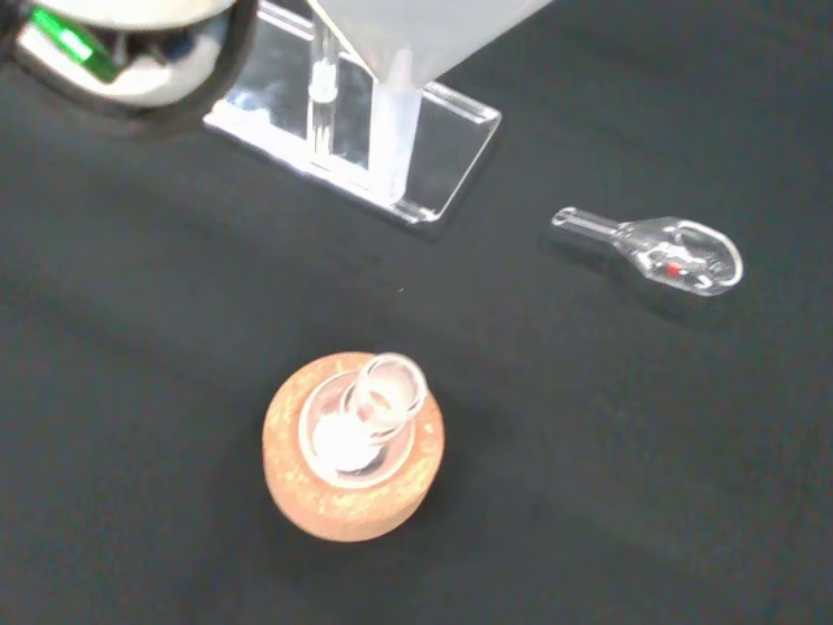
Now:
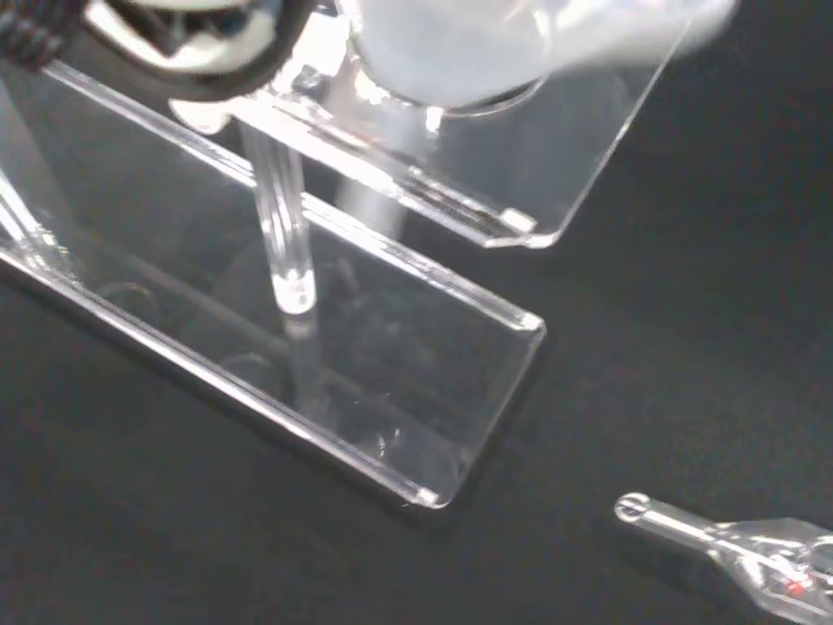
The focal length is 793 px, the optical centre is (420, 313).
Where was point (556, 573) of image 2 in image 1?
[513, 261]
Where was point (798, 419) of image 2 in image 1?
[672, 179]
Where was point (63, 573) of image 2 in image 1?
[170, 253]
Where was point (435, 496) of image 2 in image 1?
[427, 217]
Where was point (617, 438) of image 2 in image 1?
[551, 186]
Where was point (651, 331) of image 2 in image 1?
[572, 125]
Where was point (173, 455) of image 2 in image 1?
[241, 187]
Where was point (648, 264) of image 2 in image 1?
[568, 86]
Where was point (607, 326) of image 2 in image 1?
[541, 121]
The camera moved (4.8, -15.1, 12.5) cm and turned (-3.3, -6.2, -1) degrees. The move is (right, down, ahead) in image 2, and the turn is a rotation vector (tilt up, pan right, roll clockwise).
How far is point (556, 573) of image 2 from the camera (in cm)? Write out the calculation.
Same point in image 1: (513, 261)
Lens distortion: small
Corrected for the turn = (513, 261) rotated by (3.3, 6.2, 1) degrees = (604, 216)
Parallax in y = 216 − 573 = -357 px
Pixels from centre = 216 − 313 = -97 px
Depth = (focal length × move down − pixels from centre × move ahead) / parallax = (793 × (-15.1) − (-97) × 12.5) / (-357) = (-11974.3 − (-1212.5)) / (-357) = -10761.8 / (-357) = 30.1 cm
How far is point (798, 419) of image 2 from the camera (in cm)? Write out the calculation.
Same point in image 1: (672, 179)
Lens distortion: small
Corrected for the turn = (672, 179) rotated by (3.3, 6.2, 1) degrees = (777, 130)
Parallax in y = 130 − 419 = -289 px
Pixels from centre = 130 − 313 = -183 px
Depth = (focal length × move down − pixels from centre × move ahead) / parallax = (793 × (-15.1) − (-183) × 12.5) / (-289) = (-11974.3 − (-2287.5)) / (-289) = -9686.8 / (-289) = 33.5 cm
